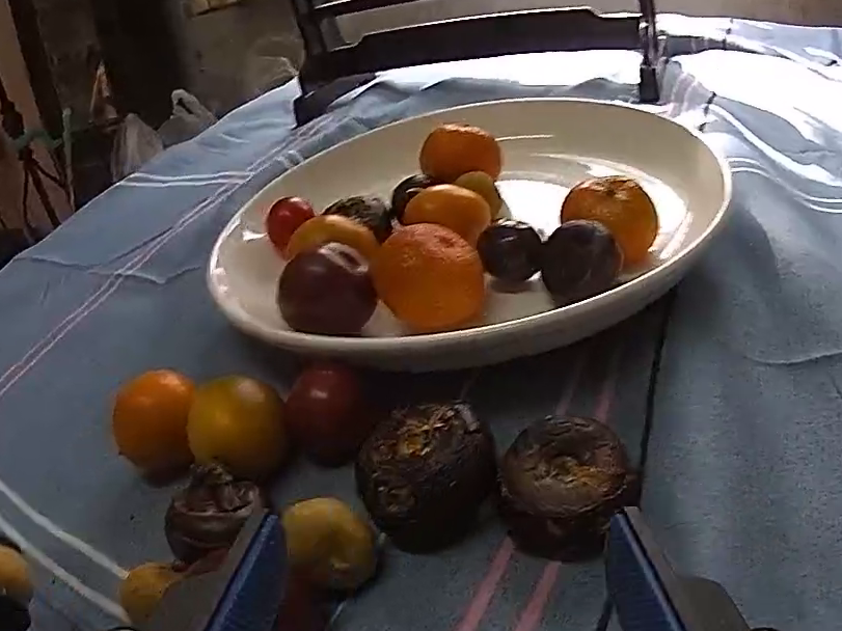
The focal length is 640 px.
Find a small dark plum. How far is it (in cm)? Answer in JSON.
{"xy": [579, 253], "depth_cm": 23.6}
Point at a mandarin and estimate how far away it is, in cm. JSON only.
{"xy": [430, 276], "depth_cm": 23.8}
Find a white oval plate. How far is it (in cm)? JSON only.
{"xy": [557, 145], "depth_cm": 36.8}
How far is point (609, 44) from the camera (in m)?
0.52
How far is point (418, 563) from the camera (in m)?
0.18
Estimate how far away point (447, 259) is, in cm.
24.0
